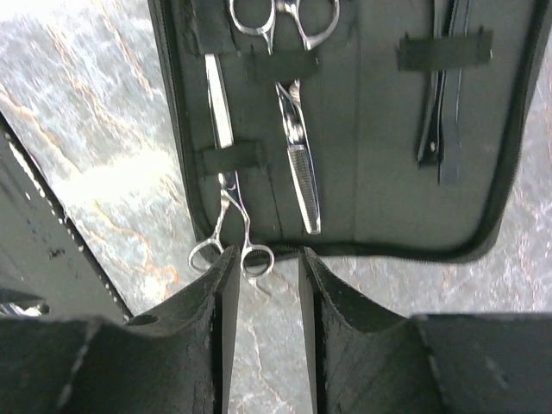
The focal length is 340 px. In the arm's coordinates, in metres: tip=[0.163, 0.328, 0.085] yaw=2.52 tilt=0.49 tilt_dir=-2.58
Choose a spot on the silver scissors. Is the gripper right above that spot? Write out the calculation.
Silver scissors: pixel (230, 196)
Spot straight below the gripper: (247, 194)
Error right in the image ≈ -0.011 m
Error up in the image ≈ 0.000 m
Image right, in the arm's axes = (cos(yaw), sin(yaw)) = (cos(2.52), sin(2.52)) = (-0.813, 0.582)
Image up, in the arm's axes = (-sin(yaw), cos(yaw)) = (-0.582, -0.813)
Move = error right × image right + error up × image up = -0.011 × (-0.813, 0.582) + 0.000 × (-0.582, -0.813) = (0.009, -0.006) m
Target = tip + move = (0.163, 0.328) + (0.009, -0.006) = (0.172, 0.322) m
Length of the move = √(0.009² + (-0.006)²) = 0.011 m
Lined up (within 0.02 m)? 0.011 < 0.02, so yes
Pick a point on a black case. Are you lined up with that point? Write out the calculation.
Black case: pixel (371, 79)
Spot straight below the gripper: (247, 194)
Error right in the image ≈ 0.078 m
Error up in the image ≈ 0.068 m
Image right, in the arm's axes = (cos(yaw), sin(yaw)) = (cos(2.52), sin(2.52)) = (-0.813, 0.582)
Image up, in the arm's axes = (-sin(yaw), cos(yaw)) = (-0.582, -0.813)
Move = error right × image right + error up × image up = 0.078 × (-0.813, 0.582) + 0.068 × (-0.582, -0.813) = (-0.103, -0.010) m
Target = tip + move = (0.163, 0.328) + (-0.103, -0.010) = (0.060, 0.318) m
Length of the move = √((-0.103)² + (-0.010)²) = 0.103 m
Lined up (within 0.02 m)? 0.103 ≥ 0.02, so no
